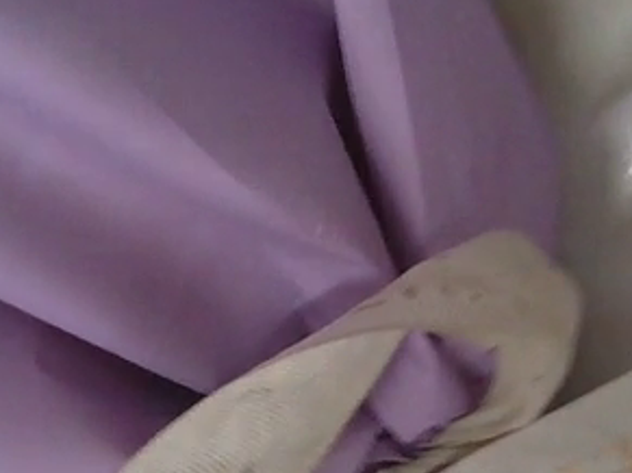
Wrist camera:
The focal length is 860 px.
1. Would you say the surface at (120, 129) is behind the knot at (426, 382), depth-wise, from the camera's view? Reply YES or NO.
NO
2. How far away from the viewer does the surface at (266, 118) sit (centimeters)? No need to be exact.
That's 12 centimetres.
3. Is the surface at (92, 398) nearer the camera than the surface at (85, 44), or is it the reverse?
The surface at (85, 44), by the look of it.
4. depth of the surface at (541, 215)
[centimeters] No need to be exact.
I'd say 15 centimetres.
5. Tell me the distance from the viewpoint to the surface at (85, 187). [centimeters] No need to be exact.
It's roughly 12 centimetres from the lens.
6. depth from camera for the surface at (578, 422)
[centimeters] No need to be exact.
It's 13 centimetres away.
